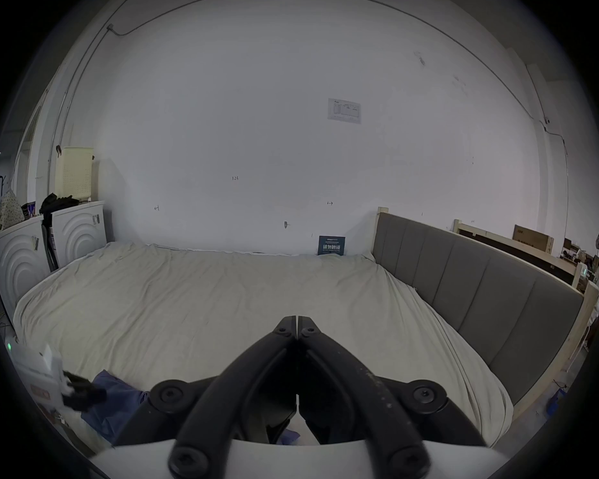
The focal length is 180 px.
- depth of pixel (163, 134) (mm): 930
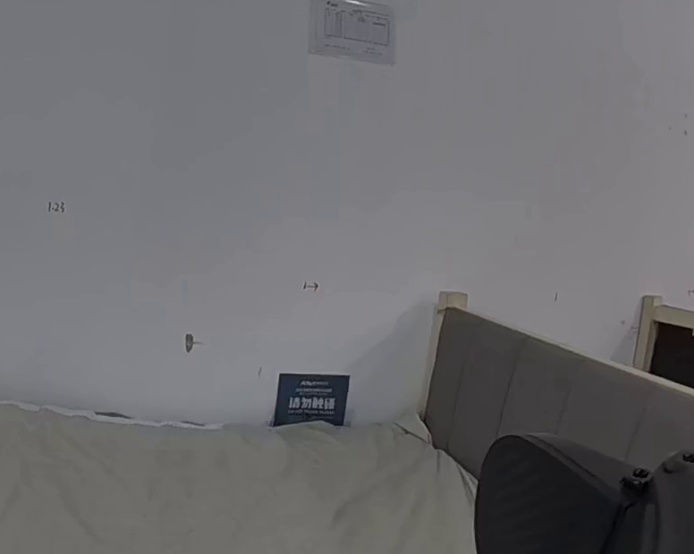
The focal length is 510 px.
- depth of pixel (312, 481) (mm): 909
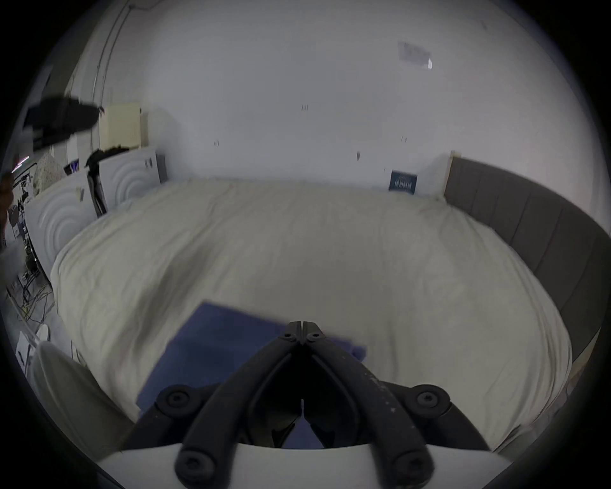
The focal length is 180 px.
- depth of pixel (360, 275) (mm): 330
